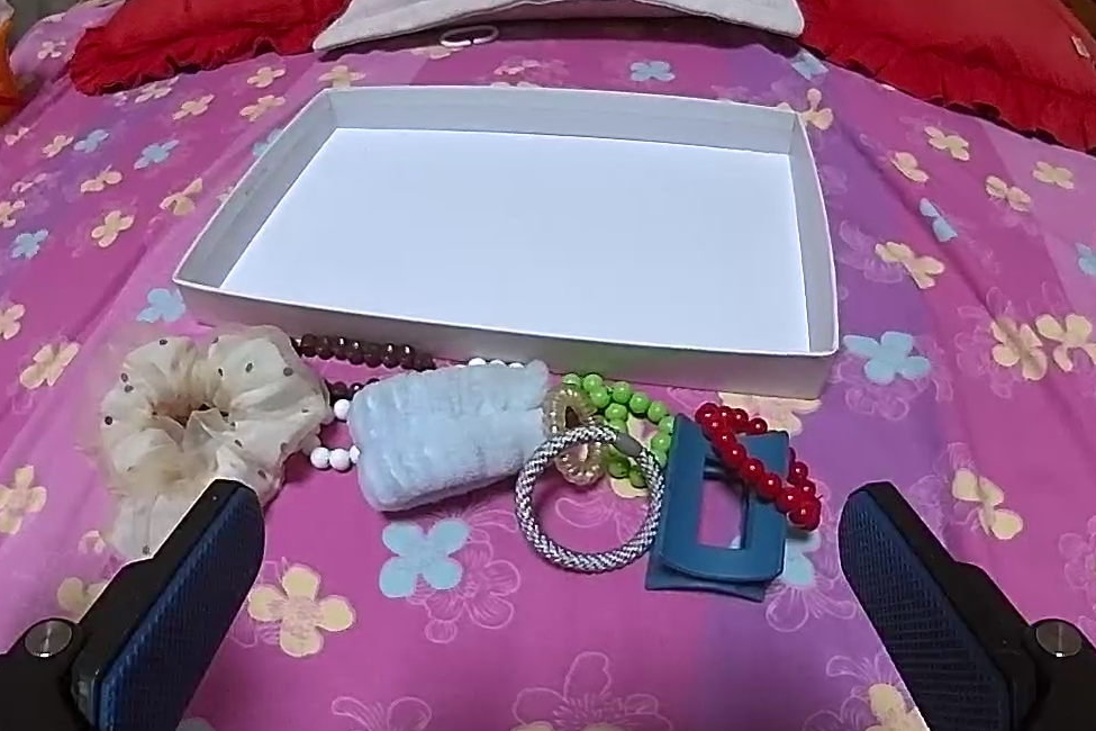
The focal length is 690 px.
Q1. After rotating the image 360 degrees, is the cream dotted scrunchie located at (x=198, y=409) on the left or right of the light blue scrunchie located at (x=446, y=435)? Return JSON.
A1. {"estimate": "left"}

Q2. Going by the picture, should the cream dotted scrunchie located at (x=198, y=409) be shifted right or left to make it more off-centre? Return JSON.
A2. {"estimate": "left"}

